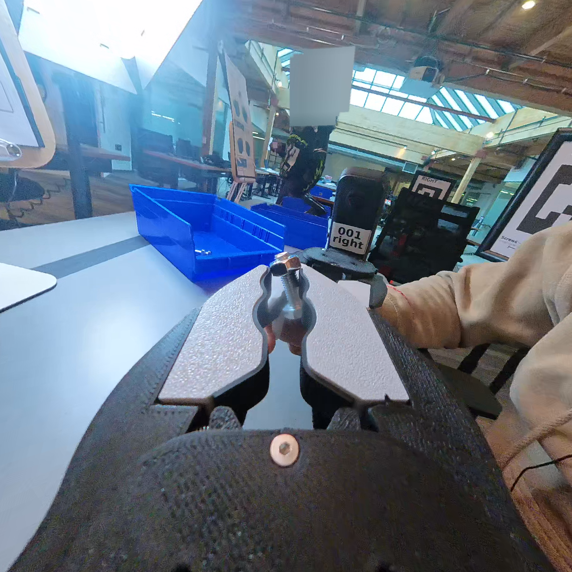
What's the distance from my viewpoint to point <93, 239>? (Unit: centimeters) 47.1 cm
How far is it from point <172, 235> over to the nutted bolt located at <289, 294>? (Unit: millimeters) 357 mm
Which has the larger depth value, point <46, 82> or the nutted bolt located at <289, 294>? Point <46, 82>
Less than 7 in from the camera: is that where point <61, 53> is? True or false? False
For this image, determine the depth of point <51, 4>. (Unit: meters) 0.397 m
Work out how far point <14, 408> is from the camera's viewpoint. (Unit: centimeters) 18.3 cm
